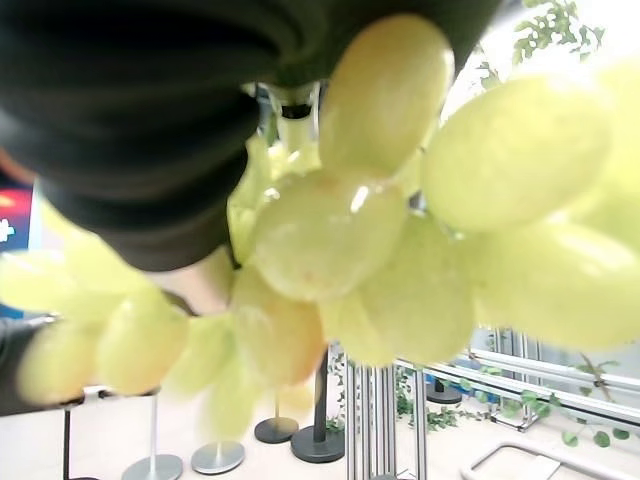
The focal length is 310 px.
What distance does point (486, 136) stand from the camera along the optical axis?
6.5 cm

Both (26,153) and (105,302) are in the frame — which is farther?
(105,302)

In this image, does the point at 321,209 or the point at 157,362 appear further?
the point at 157,362

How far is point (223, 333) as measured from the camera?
0.367ft

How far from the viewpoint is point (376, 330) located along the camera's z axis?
0.263 ft

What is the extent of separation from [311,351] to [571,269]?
65 millimetres

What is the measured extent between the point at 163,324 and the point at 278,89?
8.5cm

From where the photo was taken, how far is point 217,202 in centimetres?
6.6

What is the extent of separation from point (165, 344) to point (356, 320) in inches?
2.49

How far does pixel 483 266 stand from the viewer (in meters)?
0.08

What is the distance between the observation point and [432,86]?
66mm

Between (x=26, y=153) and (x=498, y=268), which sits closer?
(x=26, y=153)

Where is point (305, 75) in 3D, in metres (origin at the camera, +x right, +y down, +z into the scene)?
(0.000, -0.044, 0.078)

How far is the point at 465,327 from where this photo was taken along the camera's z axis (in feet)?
0.26

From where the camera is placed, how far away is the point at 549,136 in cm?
5.9

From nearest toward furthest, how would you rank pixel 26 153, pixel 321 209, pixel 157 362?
pixel 26 153 < pixel 321 209 < pixel 157 362

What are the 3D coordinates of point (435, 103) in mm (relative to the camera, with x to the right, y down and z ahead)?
(28, -33, 69)

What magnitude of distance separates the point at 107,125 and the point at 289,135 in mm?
82

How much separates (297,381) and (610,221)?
87mm

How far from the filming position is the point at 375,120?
0.07m

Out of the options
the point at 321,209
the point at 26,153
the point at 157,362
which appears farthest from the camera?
the point at 157,362

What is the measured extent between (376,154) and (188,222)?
0.04 m

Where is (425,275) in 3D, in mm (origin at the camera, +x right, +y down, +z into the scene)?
(29, 5, 77)
